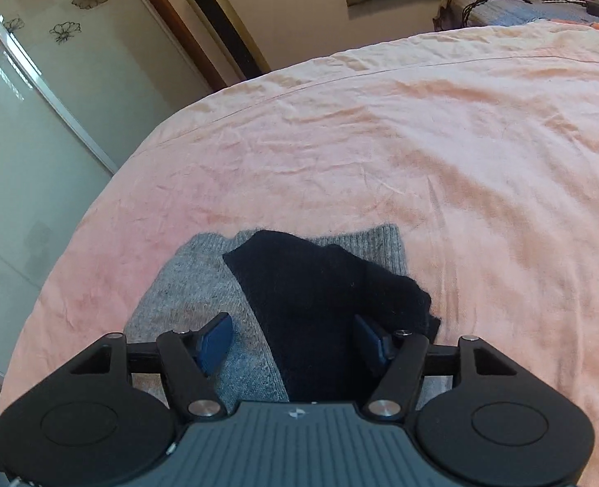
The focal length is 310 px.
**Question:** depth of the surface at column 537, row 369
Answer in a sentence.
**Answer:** From the viewpoint of this photo, the surface at column 537, row 369 is 4.0 inches away.

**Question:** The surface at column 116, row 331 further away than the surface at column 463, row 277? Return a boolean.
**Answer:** true

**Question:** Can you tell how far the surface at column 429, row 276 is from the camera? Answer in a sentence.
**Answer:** The camera depth at the surface at column 429, row 276 is 6.4 inches.

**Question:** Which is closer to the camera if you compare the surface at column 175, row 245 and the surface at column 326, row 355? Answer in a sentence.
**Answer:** Between the surface at column 175, row 245 and the surface at column 326, row 355, the lens is nearest to the surface at column 326, row 355.

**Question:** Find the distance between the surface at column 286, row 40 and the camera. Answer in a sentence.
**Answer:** The estimated depth of the surface at column 286, row 40 from the camera is 42.2 inches.

